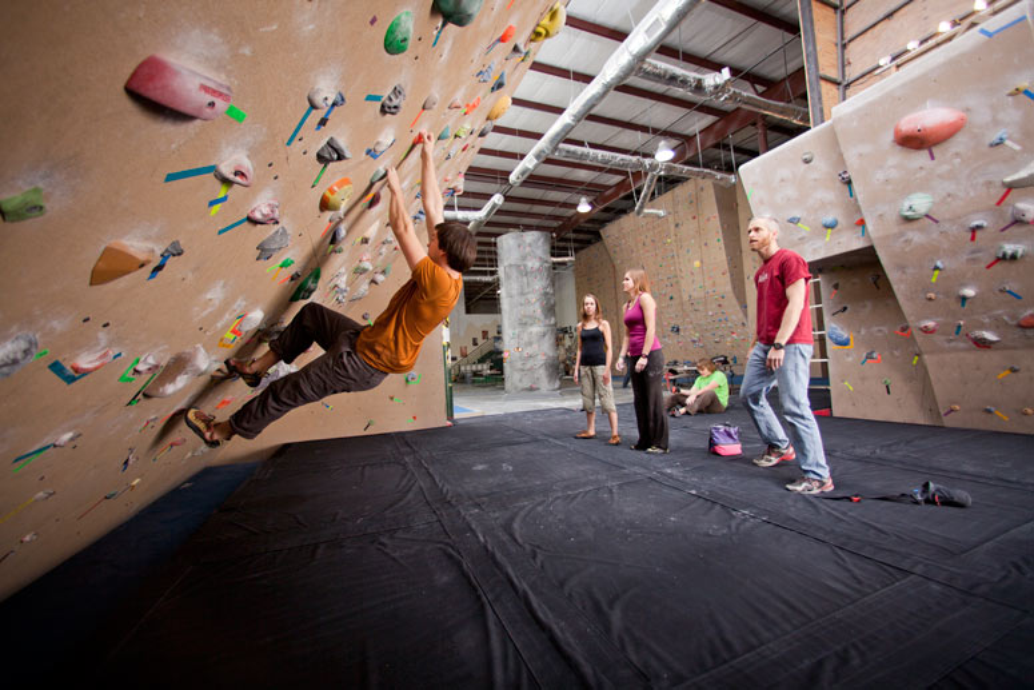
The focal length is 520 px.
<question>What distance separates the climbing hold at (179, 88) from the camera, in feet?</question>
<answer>6.7 ft</answer>
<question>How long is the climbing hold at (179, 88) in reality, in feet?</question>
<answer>1.3 ft</answer>
